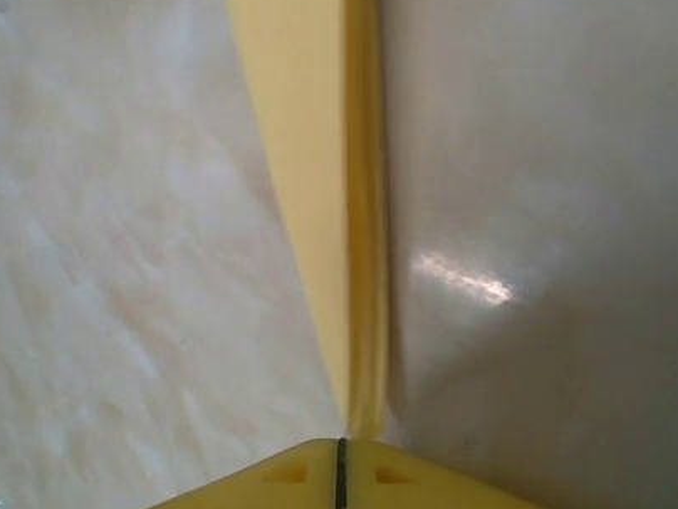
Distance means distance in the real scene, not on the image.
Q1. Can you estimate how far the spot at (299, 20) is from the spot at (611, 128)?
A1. 4.7 cm

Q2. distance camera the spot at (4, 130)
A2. 16.9 cm

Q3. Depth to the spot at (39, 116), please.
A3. 15.5 cm

